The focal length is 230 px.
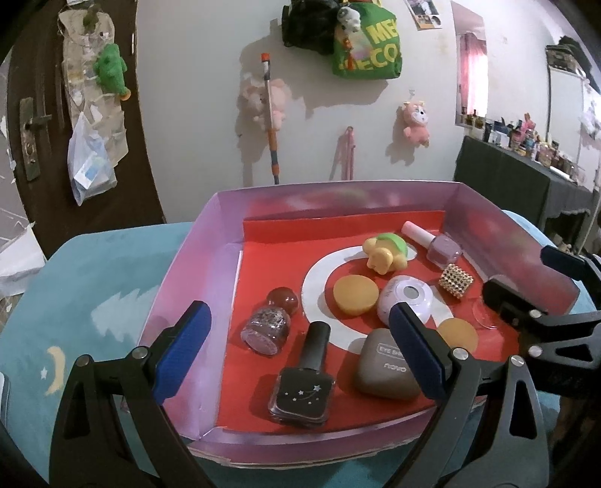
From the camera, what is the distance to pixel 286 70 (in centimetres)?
86.1

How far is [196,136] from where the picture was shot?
39.38 inches

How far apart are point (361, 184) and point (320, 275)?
109 millimetres

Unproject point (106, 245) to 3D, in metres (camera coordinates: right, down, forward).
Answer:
(-0.319, 0.009, 0.286)

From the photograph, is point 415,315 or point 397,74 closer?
point 415,315

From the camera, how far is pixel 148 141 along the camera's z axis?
0.969 m

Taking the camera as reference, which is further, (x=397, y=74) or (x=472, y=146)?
(x=472, y=146)

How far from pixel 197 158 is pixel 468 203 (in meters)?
1.177

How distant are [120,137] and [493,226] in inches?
47.44

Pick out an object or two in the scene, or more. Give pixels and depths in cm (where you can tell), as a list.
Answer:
- black nail polish bottle (305, 383): 11.3 cm
- teal cloth (94, 285)
- orange disc (356, 294): 17.9 cm
- glittery round bottle (268, 327): 14.6 cm
- grey eye-shadow case (383, 370): 11.8 cm
- shallow pink-walled box (195, 263): 16.7 cm

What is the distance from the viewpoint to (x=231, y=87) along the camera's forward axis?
0.887 meters

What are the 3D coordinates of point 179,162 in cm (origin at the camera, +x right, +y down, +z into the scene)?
(-63.2, -40.8, 106.6)

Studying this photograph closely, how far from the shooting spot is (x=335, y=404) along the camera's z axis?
118 mm

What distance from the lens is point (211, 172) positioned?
112.1cm

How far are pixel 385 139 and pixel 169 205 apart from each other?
4.136ft

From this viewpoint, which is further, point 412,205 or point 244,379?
point 412,205

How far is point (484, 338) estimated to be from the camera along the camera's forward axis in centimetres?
13.8

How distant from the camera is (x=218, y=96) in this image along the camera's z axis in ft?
2.968
